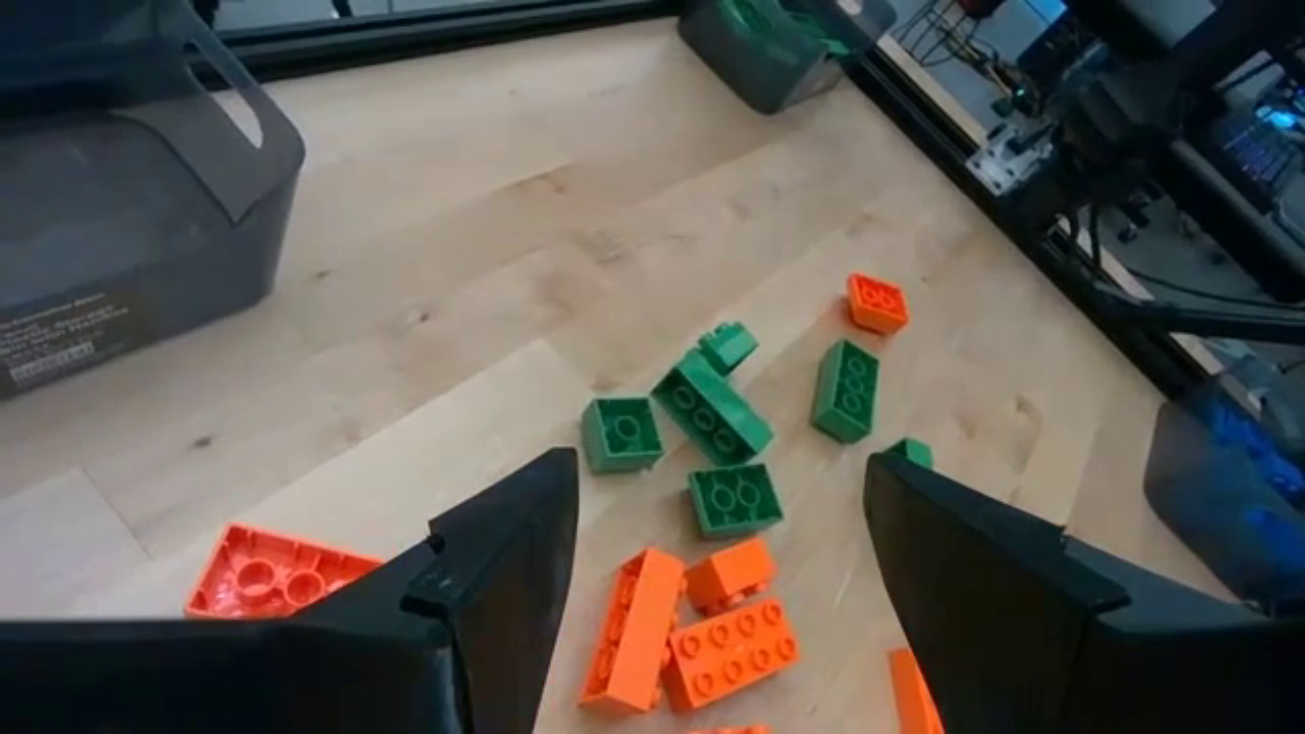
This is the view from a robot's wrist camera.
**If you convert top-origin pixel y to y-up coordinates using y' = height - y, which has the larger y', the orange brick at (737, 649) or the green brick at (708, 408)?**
the green brick

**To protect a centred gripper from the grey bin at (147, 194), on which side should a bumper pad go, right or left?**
left

